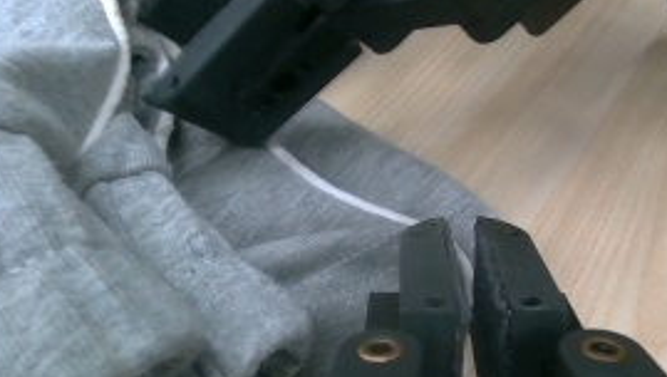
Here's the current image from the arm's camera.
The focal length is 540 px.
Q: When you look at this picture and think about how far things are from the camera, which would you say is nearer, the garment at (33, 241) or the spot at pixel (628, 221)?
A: The garment at (33, 241).
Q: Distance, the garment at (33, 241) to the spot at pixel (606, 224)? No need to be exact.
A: Around 12 centimetres.
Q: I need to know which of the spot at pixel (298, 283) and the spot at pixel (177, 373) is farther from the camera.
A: The spot at pixel (298, 283).
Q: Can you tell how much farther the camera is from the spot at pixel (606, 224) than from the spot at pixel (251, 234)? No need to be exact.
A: Around 3 centimetres.
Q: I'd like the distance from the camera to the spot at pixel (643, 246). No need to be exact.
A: Around 13 centimetres.
